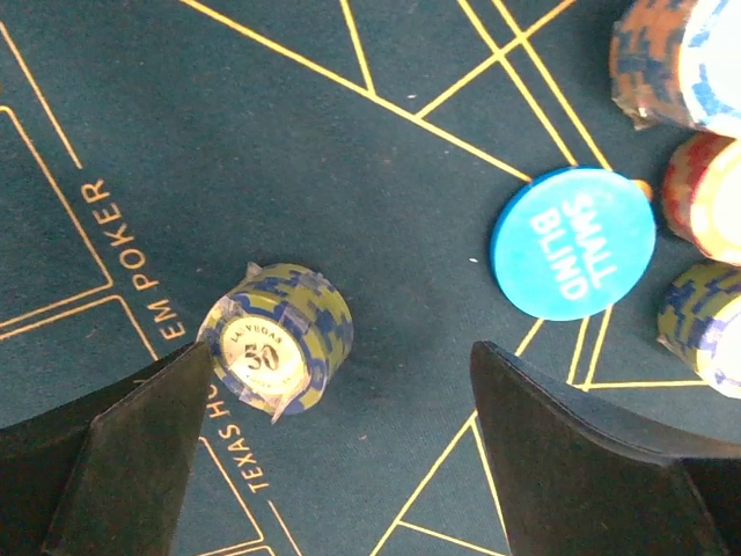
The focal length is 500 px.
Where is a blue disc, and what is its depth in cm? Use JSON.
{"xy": [574, 226], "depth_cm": 15.0}
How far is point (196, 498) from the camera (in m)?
0.201
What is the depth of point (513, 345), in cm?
17.4
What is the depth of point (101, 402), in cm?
9.4
